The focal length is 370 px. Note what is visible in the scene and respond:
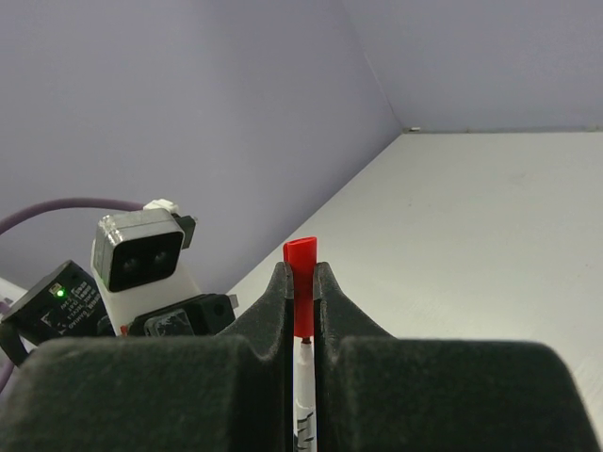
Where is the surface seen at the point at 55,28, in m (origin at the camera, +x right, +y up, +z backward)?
(-0.401, 0.322, -0.580)

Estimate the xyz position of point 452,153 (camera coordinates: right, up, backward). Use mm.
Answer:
(281, 151, -714)

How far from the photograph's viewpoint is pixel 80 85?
0.61 meters

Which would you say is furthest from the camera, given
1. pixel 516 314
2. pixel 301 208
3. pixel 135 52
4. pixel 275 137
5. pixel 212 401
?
pixel 301 208

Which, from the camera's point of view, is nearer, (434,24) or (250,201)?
(434,24)

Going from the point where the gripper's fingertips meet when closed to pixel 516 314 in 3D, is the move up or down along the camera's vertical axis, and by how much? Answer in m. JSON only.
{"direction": "down", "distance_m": 0.074}

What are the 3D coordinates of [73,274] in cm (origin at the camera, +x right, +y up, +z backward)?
(-16.2, -3.0, -25.2)

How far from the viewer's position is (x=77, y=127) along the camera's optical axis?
62.8cm

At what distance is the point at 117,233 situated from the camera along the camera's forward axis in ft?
0.64

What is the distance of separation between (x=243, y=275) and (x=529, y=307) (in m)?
0.58

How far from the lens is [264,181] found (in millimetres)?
807

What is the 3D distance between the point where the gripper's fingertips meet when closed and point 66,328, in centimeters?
18.9

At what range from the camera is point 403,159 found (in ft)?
2.64

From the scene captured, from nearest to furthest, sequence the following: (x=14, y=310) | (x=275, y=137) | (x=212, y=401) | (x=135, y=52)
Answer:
(x=212, y=401) → (x=14, y=310) → (x=135, y=52) → (x=275, y=137)

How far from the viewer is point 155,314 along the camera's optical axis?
21.3 centimetres

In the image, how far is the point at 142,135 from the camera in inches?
26.73

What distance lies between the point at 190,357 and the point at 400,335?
1.503 feet

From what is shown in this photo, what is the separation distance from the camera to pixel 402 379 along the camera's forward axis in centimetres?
3.3

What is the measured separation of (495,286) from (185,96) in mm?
615

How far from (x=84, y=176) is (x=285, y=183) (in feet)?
1.29

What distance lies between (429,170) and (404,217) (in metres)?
0.14

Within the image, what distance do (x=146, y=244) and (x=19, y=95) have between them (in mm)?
572

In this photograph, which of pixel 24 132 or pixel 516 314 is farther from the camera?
pixel 24 132

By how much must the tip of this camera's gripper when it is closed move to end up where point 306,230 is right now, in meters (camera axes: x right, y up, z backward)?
(-0.001, 0.018, -0.654)

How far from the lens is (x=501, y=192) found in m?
0.55

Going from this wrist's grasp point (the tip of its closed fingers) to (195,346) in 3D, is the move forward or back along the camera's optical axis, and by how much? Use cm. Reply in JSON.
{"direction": "back", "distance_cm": 11.5}

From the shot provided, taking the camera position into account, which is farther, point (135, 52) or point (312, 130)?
point (312, 130)
